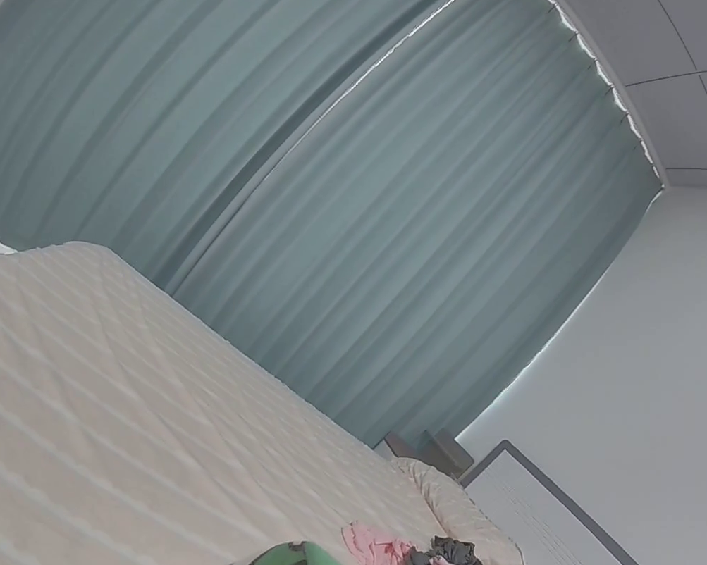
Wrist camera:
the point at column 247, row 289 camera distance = 63 in.
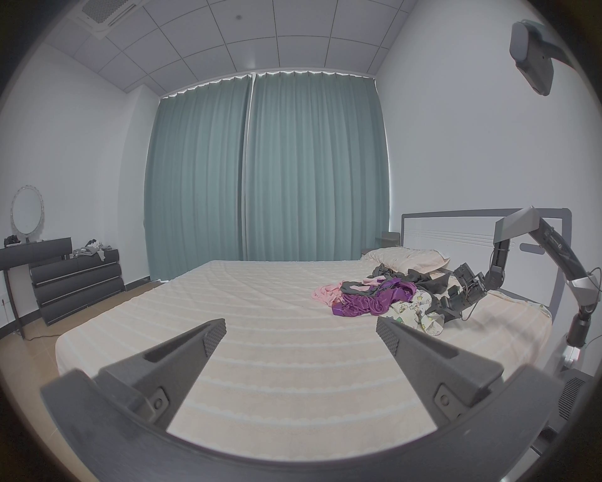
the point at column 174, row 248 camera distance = 74 in.
